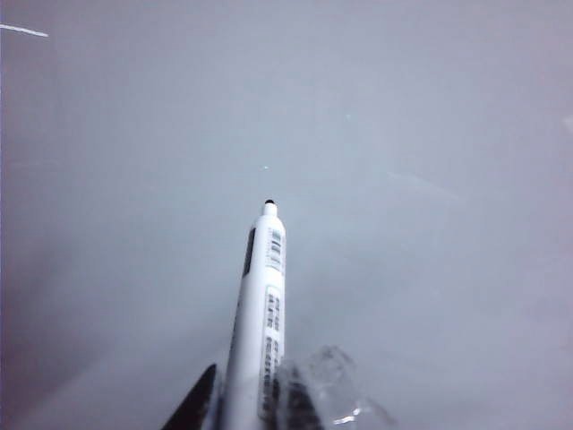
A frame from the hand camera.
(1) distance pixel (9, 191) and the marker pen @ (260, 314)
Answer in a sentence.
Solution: The distance is about 0.310 meters.
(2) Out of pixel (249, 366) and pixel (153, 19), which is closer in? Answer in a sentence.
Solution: That would be pixel (249, 366).
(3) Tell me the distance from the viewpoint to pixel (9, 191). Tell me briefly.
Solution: Roughly 0.332 meters.
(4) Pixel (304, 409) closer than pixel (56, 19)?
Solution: yes
